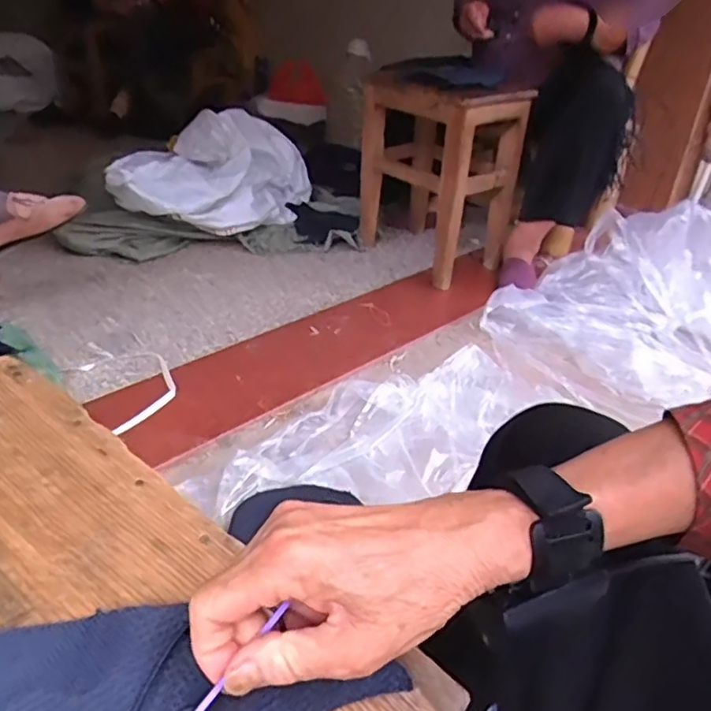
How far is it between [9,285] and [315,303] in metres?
0.655

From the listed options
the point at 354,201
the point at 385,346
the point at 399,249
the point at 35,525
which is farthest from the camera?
the point at 354,201

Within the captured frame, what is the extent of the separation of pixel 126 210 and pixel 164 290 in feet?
0.883

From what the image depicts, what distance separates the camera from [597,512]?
0.281 m

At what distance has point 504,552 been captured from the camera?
27.0 cm

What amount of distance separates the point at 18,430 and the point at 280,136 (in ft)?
4.550

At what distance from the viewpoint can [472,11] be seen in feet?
4.207

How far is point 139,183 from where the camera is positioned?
1.363 metres

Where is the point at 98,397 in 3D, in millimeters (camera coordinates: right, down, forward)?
(-432, 71, 1022)

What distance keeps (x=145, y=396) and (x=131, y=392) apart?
0.034 metres

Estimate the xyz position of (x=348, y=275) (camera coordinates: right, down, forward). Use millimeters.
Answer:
(-16, -188, 1423)

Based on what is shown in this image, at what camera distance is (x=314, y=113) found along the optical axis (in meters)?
2.205

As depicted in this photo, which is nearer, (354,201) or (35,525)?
(35,525)

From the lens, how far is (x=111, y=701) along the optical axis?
268 mm

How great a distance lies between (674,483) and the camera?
0.928ft

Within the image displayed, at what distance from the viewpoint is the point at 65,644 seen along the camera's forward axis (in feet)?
0.930

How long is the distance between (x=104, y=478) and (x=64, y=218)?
33.65 inches

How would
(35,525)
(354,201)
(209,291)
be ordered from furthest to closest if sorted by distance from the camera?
(354,201), (209,291), (35,525)

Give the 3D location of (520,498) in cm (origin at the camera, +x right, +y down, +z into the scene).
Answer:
(7.8, 6.8, 28.7)

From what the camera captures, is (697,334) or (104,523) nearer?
(104,523)

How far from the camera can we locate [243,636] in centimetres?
27.9

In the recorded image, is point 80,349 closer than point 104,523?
No

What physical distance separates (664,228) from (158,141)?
2.009 m
